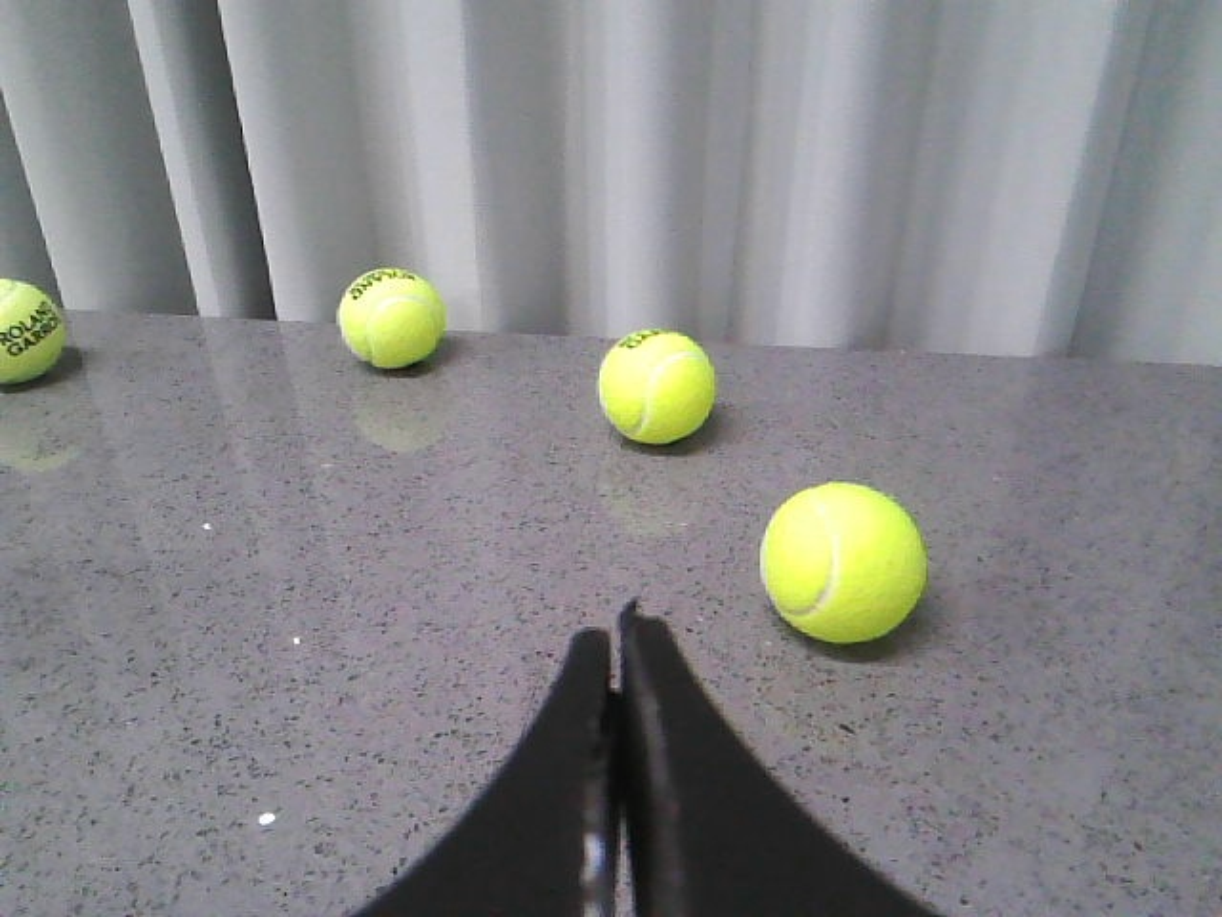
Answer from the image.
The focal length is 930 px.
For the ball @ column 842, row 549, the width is 66mm.
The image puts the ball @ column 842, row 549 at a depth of 366mm.
